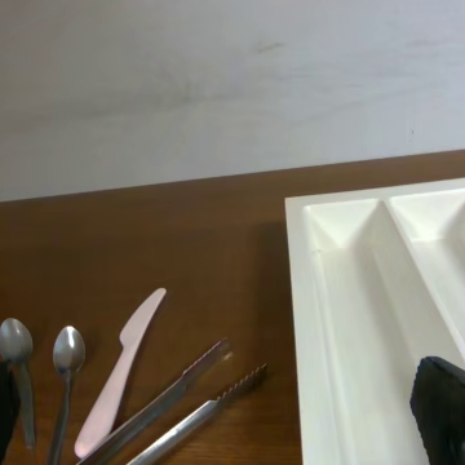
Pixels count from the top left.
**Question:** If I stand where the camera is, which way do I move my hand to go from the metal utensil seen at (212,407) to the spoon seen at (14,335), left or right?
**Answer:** left

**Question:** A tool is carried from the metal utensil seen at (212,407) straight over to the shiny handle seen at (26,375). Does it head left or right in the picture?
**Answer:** left

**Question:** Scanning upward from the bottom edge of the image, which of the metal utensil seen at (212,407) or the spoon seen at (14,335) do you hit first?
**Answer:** the metal utensil

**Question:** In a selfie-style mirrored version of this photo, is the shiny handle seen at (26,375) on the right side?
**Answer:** yes

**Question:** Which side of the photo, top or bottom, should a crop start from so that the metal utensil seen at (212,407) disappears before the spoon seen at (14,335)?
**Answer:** bottom

